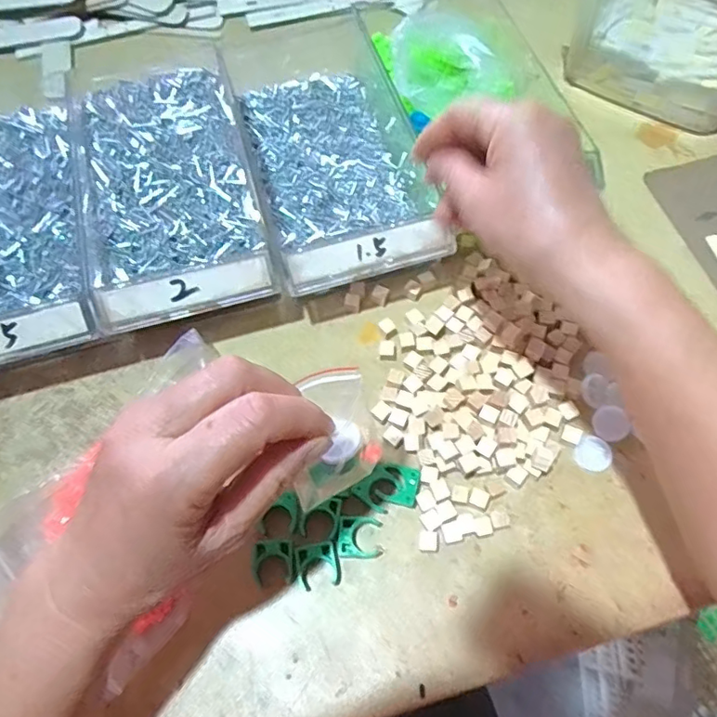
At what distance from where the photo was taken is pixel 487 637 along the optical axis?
1.039 ft

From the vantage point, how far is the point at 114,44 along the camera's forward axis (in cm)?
58.0

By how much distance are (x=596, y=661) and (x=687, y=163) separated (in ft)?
2.527

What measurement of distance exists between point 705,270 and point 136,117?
46.5cm

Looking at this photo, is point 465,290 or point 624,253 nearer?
point 624,253

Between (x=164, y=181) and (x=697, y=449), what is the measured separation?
0.398m

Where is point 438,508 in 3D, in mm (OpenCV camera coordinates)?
(50, 94, 343)

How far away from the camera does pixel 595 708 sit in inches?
33.96

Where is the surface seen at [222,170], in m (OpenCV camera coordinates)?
(-0.107, -0.147, 0.438)

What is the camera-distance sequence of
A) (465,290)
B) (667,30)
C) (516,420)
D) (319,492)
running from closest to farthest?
1. (319,492)
2. (516,420)
3. (465,290)
4. (667,30)

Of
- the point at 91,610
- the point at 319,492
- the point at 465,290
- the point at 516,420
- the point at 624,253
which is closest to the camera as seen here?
the point at 91,610

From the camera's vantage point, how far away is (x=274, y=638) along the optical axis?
0.323 meters

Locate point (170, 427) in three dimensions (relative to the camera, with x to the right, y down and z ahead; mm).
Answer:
(-70, 26, 208)

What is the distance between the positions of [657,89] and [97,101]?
479mm

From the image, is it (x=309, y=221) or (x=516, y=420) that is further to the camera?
(x=309, y=221)

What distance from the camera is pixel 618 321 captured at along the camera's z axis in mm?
244

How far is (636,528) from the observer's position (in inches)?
13.34

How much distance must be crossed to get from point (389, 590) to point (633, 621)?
0.143 m

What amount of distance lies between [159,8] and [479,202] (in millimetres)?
495

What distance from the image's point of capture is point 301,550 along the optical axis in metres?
0.335

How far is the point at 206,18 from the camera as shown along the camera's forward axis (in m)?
0.587

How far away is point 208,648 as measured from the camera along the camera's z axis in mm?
324

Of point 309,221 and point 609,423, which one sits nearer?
point 609,423
